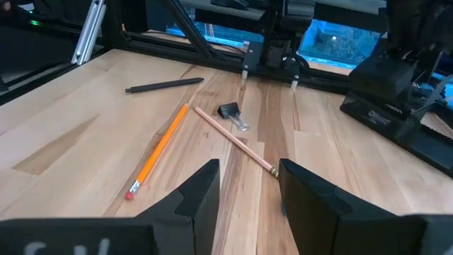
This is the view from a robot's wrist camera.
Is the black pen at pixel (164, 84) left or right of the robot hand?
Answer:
left
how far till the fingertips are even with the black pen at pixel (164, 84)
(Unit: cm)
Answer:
30.7
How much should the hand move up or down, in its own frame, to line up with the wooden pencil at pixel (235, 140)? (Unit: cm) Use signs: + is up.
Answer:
-7.1
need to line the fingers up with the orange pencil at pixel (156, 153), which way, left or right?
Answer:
left
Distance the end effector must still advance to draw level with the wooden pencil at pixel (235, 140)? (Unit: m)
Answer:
0.191
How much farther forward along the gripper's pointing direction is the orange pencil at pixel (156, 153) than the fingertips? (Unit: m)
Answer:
0.147
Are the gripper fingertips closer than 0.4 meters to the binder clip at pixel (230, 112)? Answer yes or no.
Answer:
yes
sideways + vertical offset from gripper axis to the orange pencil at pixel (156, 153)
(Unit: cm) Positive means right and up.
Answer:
[-9.9, -6.8]
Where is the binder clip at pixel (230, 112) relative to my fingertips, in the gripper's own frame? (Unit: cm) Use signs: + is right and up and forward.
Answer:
[-1.3, -4.9, 24.9]
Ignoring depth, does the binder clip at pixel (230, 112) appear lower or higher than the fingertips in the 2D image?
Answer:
higher
